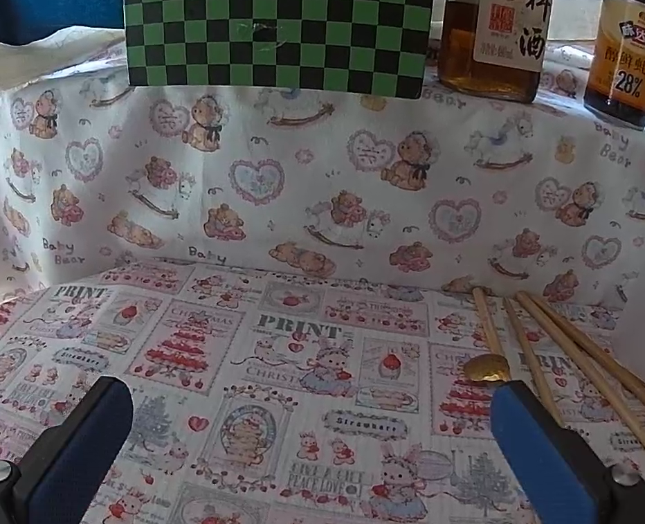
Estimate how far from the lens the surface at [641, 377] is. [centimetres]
Maybe 23.7 centimetres.
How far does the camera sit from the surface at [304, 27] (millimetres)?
Roughly 200 millimetres.
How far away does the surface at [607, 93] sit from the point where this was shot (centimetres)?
About 25.7 centimetres from the camera.
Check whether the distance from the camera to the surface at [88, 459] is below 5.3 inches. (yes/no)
yes
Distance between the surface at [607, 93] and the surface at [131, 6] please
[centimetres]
Straight line: 33.8 centimetres.
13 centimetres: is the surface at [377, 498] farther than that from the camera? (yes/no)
yes
